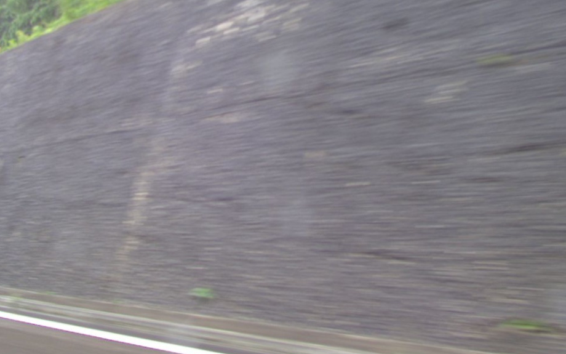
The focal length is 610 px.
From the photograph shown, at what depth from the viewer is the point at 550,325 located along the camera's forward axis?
6.20 m

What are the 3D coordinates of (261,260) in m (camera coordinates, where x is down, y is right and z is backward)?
(1.16, -0.32, -8.73)

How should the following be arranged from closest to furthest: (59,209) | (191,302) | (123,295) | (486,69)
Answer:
(486,69) < (191,302) < (123,295) < (59,209)

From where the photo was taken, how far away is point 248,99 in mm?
9923

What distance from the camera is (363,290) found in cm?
763

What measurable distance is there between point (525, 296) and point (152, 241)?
606 centimetres

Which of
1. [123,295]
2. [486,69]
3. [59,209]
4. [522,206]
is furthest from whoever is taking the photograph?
[59,209]

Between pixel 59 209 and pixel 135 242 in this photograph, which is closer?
pixel 135 242

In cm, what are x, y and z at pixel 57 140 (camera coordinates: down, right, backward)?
(-79, -503, -1337)

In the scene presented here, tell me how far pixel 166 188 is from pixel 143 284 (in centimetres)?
164

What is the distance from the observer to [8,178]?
47.1 feet

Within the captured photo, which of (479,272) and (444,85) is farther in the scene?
(444,85)

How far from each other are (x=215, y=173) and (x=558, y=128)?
497 cm

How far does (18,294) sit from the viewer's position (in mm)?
12249

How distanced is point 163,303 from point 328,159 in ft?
11.5

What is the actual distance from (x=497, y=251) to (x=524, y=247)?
284 millimetres

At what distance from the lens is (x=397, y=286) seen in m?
7.32

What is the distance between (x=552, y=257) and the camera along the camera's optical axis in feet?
21.0

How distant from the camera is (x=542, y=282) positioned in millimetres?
6430

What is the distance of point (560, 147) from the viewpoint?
668cm

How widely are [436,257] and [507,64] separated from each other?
2.32 metres

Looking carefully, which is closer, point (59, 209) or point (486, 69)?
point (486, 69)

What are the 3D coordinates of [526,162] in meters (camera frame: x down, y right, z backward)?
(-0.14, 2.60, -6.84)
